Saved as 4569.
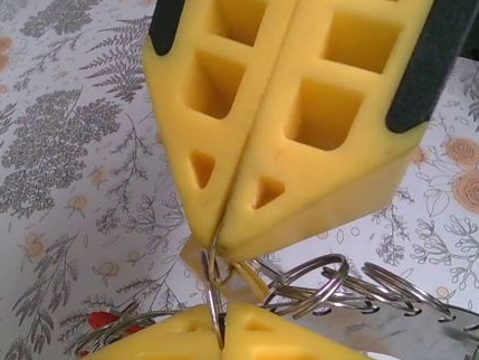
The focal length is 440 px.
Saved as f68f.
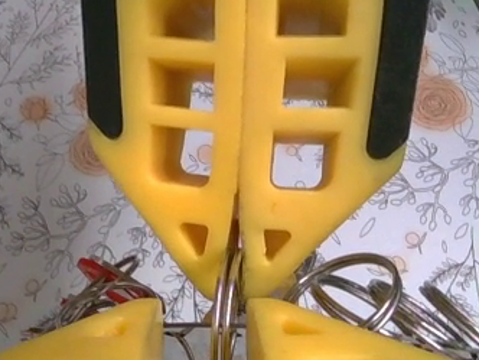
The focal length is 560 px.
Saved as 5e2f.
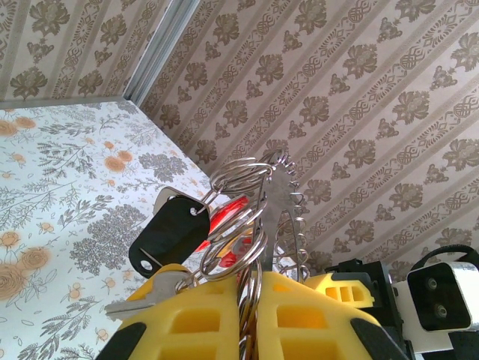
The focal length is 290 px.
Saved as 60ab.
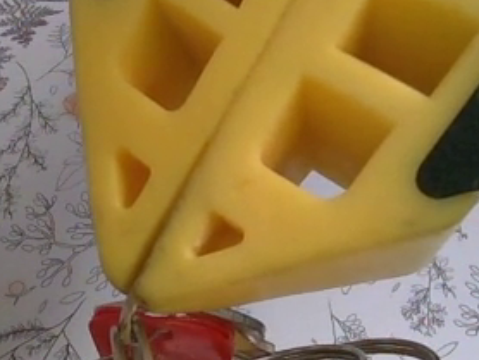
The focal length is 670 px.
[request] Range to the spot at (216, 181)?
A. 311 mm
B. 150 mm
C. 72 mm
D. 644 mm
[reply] C
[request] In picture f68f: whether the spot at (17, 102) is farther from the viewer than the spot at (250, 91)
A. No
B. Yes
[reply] B
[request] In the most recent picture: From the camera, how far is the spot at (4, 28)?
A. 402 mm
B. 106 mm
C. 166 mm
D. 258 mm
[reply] A
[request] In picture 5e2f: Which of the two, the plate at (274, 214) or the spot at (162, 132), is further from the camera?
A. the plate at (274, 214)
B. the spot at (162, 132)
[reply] B
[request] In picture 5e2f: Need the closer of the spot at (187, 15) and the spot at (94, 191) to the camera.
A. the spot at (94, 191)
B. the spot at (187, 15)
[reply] A
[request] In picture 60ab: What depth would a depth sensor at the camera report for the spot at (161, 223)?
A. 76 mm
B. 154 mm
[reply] A
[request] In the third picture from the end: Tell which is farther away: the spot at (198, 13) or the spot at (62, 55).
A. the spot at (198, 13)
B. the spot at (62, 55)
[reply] B
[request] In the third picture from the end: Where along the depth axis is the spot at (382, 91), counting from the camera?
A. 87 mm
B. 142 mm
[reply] A
